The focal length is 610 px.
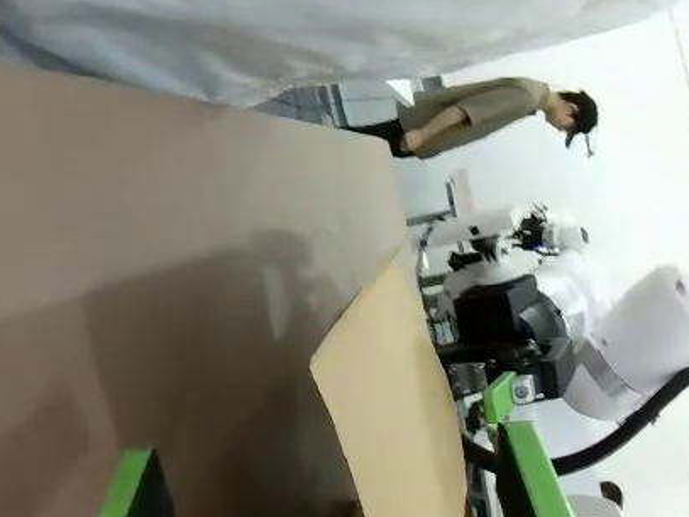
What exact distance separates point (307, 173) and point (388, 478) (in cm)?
29.7

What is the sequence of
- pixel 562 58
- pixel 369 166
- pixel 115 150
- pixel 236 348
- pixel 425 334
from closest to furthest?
pixel 115 150 → pixel 236 348 → pixel 425 334 → pixel 369 166 → pixel 562 58

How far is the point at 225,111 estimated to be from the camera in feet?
1.105

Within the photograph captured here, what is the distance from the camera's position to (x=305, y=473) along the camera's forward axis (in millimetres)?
347

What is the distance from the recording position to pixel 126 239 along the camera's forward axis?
0.221m

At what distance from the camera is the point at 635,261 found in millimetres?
3641

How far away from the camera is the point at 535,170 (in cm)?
369.6

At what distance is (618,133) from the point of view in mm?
3515

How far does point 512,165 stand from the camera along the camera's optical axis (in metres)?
3.726

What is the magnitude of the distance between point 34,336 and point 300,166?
1.000 ft

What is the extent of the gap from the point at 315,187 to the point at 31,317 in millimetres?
330

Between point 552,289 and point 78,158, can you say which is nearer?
point 78,158

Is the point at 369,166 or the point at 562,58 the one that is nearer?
the point at 369,166

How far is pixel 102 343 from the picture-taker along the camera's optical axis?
196 mm

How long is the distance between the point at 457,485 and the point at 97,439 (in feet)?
0.807

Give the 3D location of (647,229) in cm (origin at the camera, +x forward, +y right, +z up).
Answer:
(358.3, 192.7, 19.2)

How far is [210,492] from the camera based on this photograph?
24.2cm

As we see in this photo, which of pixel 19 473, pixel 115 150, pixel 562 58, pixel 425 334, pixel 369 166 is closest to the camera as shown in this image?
pixel 19 473

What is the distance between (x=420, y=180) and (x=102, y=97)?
139.05 inches

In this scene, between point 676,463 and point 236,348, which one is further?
point 676,463

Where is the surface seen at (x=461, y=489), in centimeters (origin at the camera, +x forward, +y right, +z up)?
(36.3, 7.4, -14.4)

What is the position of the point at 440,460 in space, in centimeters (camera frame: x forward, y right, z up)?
(31.5, 5.2, -10.8)

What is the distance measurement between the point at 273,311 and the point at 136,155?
0.462 ft
